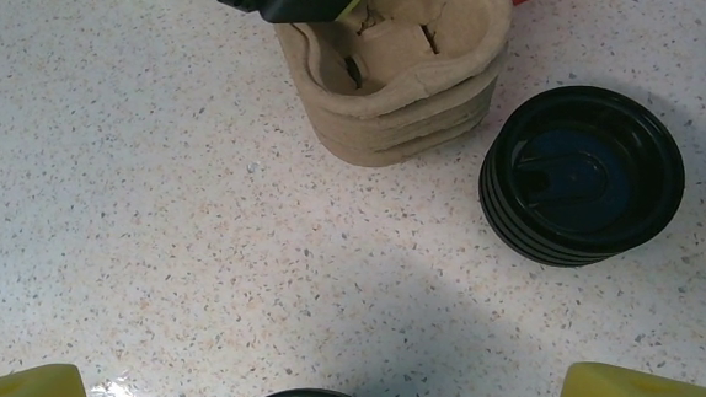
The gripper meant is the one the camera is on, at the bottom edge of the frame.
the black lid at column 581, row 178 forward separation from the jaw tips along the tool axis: 6.6 inches
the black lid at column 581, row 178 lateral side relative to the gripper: right
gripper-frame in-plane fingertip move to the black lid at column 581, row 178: 5.5 inches right; 1.0 inches down
